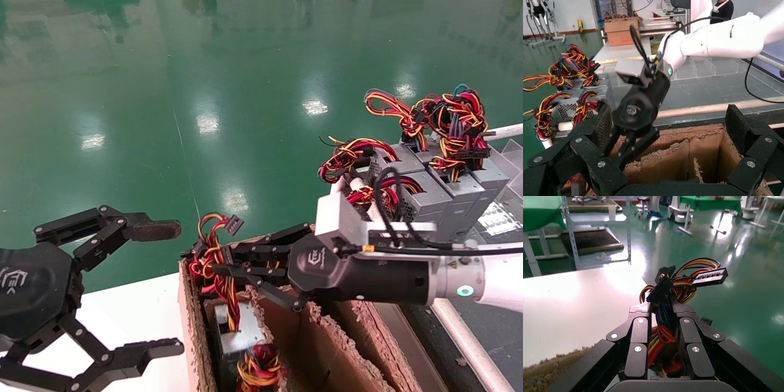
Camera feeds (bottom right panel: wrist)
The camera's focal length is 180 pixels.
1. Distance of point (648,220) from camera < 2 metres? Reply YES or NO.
NO
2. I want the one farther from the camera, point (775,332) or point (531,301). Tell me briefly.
That's point (775,332).
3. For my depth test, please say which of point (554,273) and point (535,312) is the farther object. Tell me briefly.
Looks like point (554,273).
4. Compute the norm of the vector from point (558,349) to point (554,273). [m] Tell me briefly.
1.74 metres
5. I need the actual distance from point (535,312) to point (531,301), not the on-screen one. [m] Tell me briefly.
It comes to 0.08 metres.
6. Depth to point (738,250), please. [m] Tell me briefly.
It's 3.09 metres away.
